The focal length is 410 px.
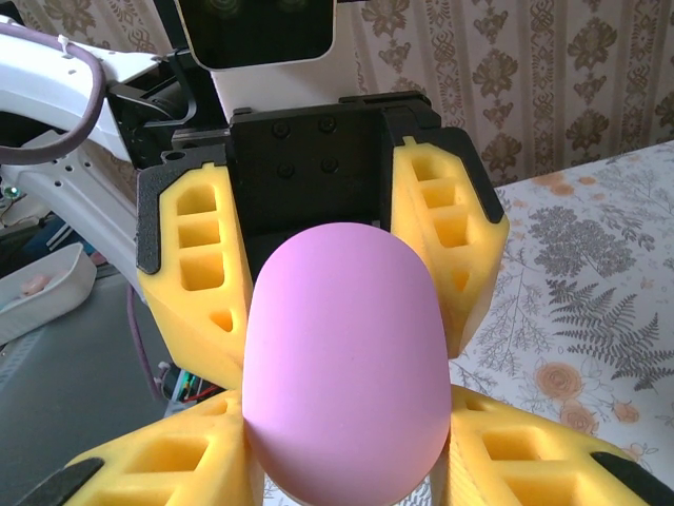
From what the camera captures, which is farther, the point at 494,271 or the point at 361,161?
the point at 361,161

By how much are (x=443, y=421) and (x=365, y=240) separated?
40 millimetres

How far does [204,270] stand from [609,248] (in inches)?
21.18

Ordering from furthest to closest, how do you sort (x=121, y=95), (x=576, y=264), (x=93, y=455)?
(x=576, y=264) > (x=121, y=95) > (x=93, y=455)

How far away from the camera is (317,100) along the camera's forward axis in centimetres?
14.6

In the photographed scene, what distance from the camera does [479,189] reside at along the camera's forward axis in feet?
0.383

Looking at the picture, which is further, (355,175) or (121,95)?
(121,95)

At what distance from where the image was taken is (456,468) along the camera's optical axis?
0.065 m

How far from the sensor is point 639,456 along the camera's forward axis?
1.075ft

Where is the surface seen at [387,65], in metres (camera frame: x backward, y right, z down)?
(-0.625, 0.072, -0.285)

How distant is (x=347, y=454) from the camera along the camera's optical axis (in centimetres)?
7.1

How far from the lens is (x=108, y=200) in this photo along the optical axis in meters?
0.391

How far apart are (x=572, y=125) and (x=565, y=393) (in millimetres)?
489

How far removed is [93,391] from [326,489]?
64.8 cm

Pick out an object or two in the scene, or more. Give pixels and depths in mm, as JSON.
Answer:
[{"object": "case", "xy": [342, 358], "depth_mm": 77}]

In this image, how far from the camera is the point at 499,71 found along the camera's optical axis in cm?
63.0

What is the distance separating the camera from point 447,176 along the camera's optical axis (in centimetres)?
12.2

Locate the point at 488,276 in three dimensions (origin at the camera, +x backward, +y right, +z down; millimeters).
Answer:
(-104, 38, 6)
